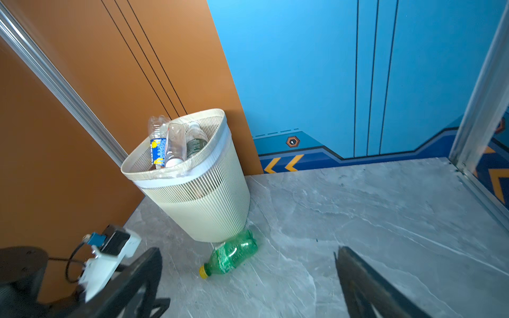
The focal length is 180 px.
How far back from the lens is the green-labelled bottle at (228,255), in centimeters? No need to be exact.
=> Looks like 44 cm.
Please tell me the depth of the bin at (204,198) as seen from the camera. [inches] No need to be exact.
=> 16 in from the camera.
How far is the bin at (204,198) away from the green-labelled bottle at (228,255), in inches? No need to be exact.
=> Approximately 6 in.
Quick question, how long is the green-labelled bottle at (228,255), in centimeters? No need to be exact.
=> 16 cm, roughly.
